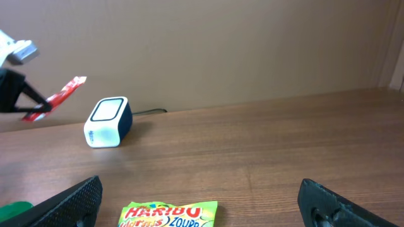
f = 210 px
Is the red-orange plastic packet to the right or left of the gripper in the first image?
Left
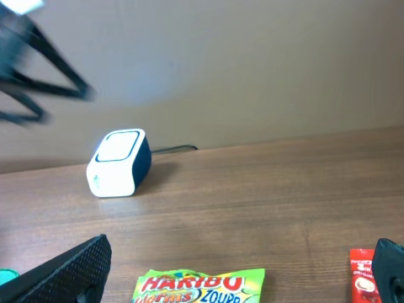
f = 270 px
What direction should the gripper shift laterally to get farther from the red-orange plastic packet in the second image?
Left
